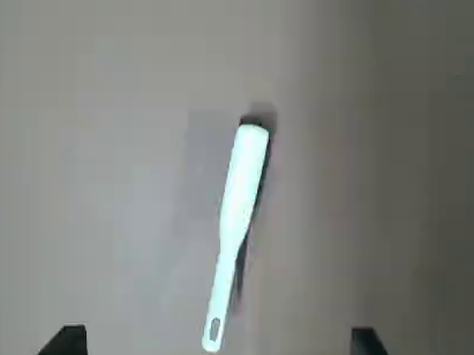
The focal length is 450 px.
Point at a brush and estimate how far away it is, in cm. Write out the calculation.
Position in the image: (234, 218)
Endpoints: (209, 352), (254, 125)
Size in pixels = √((254 - 209)² + (352 - 125)²) = 231 px
Physical size ≈ 30.8 cm
Depth = focal length × physical size / size in pixels = 450 × 30.8 / 231 = 60.0 cm
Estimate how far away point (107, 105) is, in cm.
57.5
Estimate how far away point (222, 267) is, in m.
0.58
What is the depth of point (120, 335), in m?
0.63
